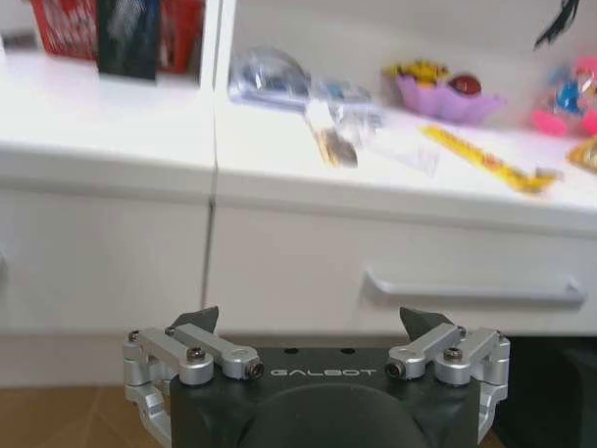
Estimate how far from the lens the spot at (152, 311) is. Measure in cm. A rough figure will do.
32 cm
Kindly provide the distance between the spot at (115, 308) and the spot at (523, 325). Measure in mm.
414 mm
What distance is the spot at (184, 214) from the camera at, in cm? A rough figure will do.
30 cm
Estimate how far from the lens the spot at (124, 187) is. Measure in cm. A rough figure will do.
28 cm
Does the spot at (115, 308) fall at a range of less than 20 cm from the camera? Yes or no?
no
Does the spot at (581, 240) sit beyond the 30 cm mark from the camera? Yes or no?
yes
